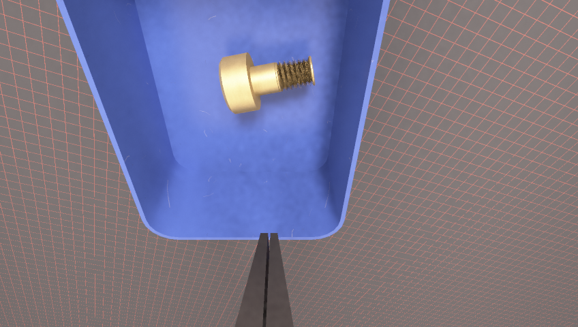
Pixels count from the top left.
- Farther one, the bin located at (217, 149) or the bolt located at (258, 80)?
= bin
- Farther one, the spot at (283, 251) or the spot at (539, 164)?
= spot at (283, 251)
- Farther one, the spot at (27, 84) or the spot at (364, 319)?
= spot at (364, 319)
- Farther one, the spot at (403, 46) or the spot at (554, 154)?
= spot at (554, 154)
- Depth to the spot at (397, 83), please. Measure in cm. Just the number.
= 24.6
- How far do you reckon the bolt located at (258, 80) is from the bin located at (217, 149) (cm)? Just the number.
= 9.1
